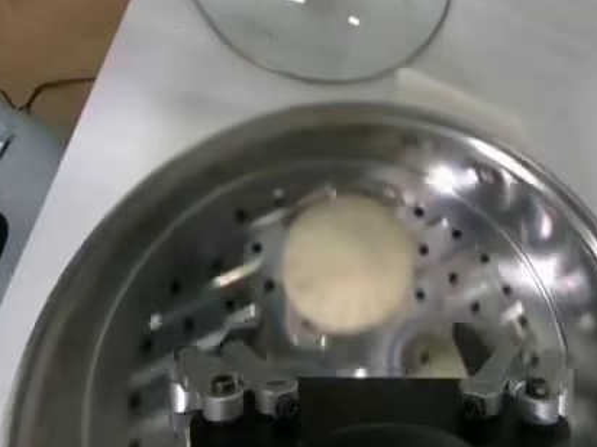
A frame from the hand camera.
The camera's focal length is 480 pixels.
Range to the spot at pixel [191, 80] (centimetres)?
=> 45
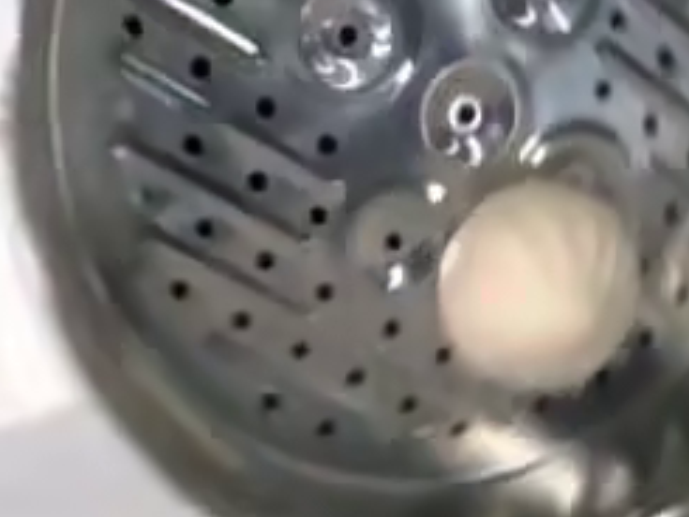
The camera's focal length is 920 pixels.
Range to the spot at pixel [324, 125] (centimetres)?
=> 34
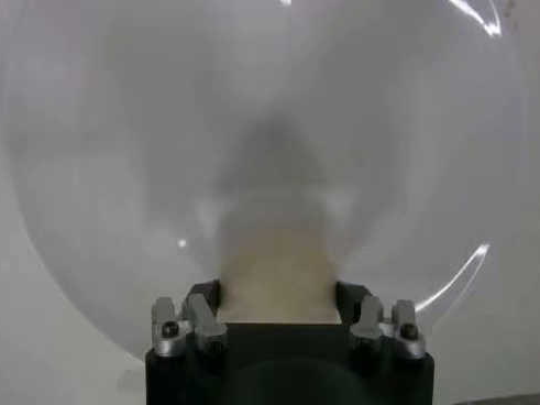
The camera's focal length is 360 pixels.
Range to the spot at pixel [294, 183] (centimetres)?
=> 24
